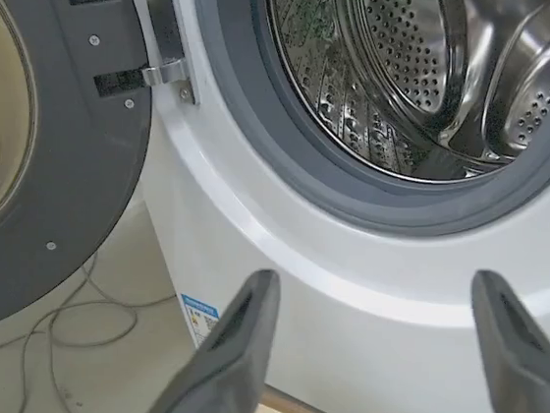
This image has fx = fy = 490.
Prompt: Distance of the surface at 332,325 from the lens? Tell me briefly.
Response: Roughly 48.9cm from the viewpoint.

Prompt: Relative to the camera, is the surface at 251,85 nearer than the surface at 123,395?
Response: yes

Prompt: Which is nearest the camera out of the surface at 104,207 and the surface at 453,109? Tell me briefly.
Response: The surface at 104,207, by the look of it.

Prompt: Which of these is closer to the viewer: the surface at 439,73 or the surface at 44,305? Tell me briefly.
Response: Should be the surface at 439,73.

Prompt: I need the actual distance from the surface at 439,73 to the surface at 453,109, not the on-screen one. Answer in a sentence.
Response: I get 5.7cm.

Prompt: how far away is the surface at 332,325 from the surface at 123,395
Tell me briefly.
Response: About 38.7cm apart.

